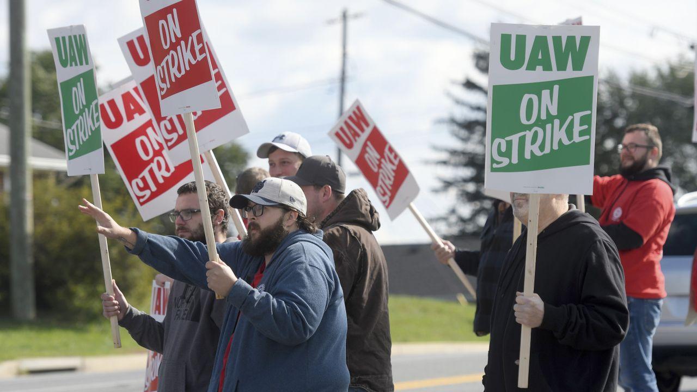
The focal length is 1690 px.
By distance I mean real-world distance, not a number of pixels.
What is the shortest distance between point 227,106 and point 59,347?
18.7 m

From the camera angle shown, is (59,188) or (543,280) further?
(59,188)

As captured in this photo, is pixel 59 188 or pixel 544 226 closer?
pixel 544 226

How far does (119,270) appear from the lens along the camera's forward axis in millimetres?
31797

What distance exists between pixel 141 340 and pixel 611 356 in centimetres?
279

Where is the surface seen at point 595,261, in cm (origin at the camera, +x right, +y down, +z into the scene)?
(102, 27, 696)

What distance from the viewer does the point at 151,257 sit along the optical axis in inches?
298

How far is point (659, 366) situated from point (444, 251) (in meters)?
3.51

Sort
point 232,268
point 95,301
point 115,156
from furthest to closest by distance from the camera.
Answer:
point 95,301 > point 115,156 > point 232,268

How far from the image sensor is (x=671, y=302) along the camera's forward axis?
576 inches

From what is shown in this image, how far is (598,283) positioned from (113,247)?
84.7 ft

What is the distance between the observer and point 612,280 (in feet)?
22.9

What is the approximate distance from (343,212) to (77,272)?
25206 millimetres

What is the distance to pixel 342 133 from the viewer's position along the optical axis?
13039mm

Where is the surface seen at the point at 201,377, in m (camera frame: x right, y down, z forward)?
(-0.70, 0.86, 7.96)

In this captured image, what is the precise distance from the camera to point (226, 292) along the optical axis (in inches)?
259

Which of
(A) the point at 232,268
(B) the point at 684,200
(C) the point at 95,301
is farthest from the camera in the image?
(C) the point at 95,301

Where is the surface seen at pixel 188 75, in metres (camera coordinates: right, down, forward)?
(-0.72, -0.54, 7.56)

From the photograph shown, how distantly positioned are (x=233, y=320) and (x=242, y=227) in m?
2.48

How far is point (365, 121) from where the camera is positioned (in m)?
13.0

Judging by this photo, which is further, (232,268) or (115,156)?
(115,156)

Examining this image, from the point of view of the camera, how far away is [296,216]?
7.34 m

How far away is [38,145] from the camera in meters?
59.6
